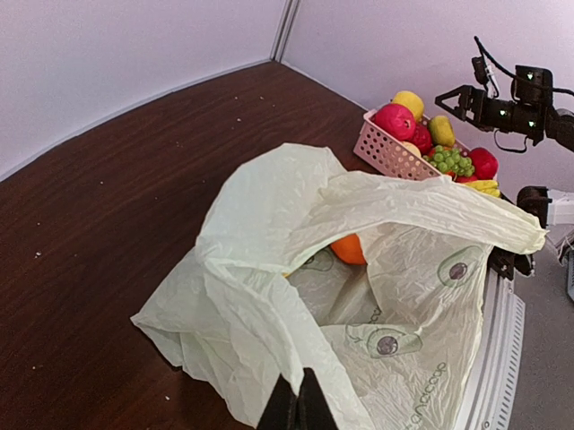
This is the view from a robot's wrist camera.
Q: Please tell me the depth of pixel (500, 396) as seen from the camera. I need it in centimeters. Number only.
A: 33.0
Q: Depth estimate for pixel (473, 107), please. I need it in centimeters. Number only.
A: 45.3
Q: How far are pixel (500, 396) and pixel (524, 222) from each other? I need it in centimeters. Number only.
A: 31.2
